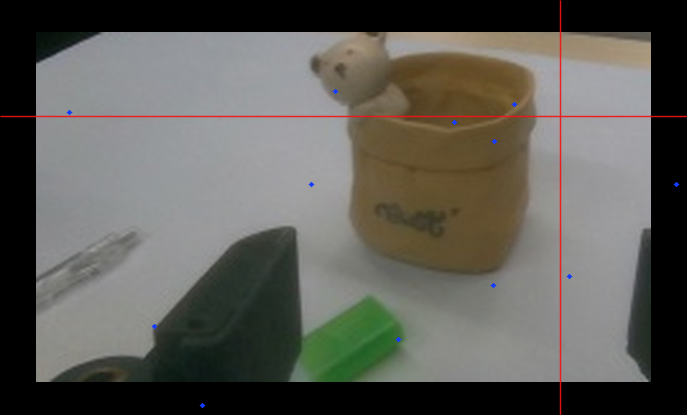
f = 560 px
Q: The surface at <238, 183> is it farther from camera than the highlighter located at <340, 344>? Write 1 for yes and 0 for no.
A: 1
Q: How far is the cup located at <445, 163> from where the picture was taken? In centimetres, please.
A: The camera depth at the cup located at <445, 163> is 20.9 centimetres.
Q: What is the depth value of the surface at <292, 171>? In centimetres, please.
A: The distance from the camera to the surface at <292, 171> is 34.0 centimetres.
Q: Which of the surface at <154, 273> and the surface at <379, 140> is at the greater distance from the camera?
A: Of the surface at <154, 273> and the surface at <379, 140>, the one sitting further away is the surface at <154, 273>.
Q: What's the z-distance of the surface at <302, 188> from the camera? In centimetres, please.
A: The distance between the camera and the surface at <302, 188> comes out to 32.3 centimetres.
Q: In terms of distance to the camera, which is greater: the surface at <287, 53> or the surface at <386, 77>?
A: Comparing the surface at <287, 53> with the surface at <386, 77>, the object at greater depth is the surface at <287, 53>.
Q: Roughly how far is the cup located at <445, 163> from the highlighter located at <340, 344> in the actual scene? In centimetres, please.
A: Straight-line distance, the cup located at <445, 163> to the highlighter located at <340, 344>: 7.9 centimetres.
